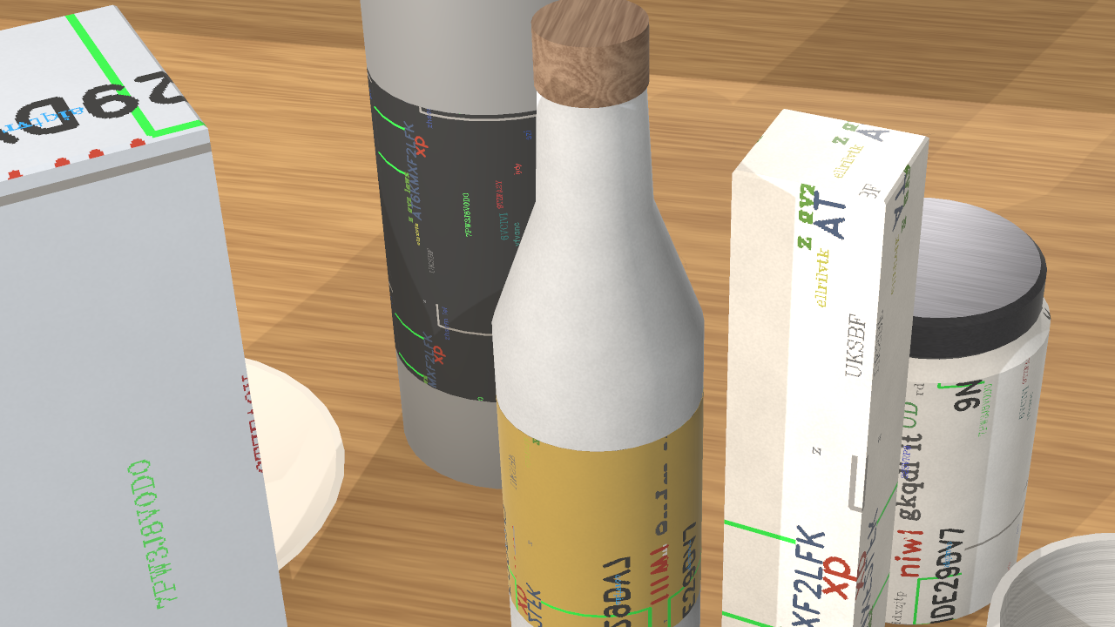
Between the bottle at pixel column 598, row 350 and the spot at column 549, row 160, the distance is 2 inches.
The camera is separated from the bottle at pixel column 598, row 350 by 20 inches.
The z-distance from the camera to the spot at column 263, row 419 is 27 inches.
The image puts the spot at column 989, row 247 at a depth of 23 inches.
